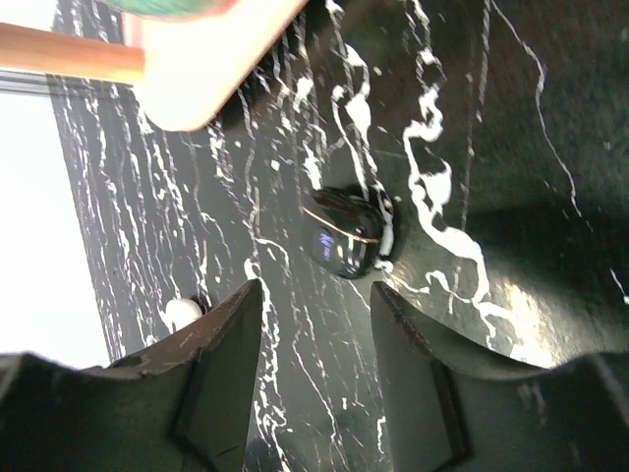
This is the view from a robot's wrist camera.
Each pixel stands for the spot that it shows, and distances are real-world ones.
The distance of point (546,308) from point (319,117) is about 15.6 cm.
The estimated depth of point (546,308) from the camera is 15.4 cm.
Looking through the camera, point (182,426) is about 6.6 cm away.
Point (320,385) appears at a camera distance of 26.6 cm.
